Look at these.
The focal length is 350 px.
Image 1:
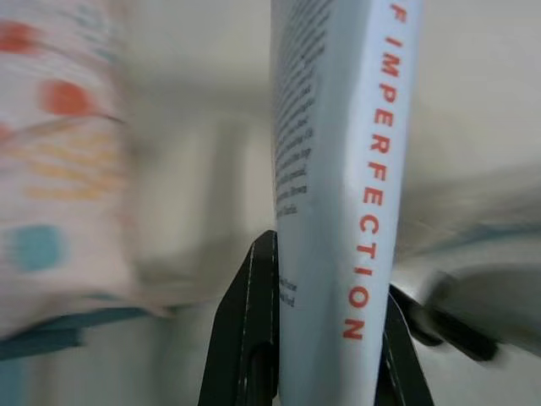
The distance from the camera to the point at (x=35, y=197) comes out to 36.2 cm.
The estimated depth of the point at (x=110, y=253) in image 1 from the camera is 40.7 cm.
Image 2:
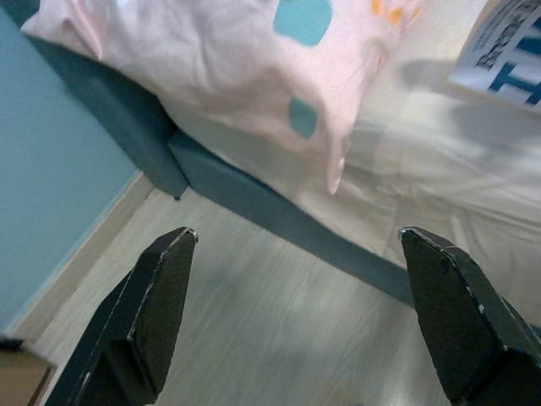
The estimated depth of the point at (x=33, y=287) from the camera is 64.2 cm.
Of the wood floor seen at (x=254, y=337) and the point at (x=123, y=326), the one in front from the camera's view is the point at (x=123, y=326).
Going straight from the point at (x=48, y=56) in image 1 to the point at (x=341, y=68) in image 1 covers 50.5 cm.
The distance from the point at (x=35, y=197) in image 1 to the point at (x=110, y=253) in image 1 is 9.8 cm.
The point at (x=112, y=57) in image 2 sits 38.2 cm from the camera.
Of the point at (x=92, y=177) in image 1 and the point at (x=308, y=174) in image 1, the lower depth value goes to the point at (x=308, y=174) in image 1.
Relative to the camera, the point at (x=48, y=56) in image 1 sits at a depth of 43.8 cm.
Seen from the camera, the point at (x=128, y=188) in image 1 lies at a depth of 44.1 cm.
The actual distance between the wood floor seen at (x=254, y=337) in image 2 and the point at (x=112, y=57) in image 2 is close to 51.7 cm.
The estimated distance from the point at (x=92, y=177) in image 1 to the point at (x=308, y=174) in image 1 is 41.4 cm.
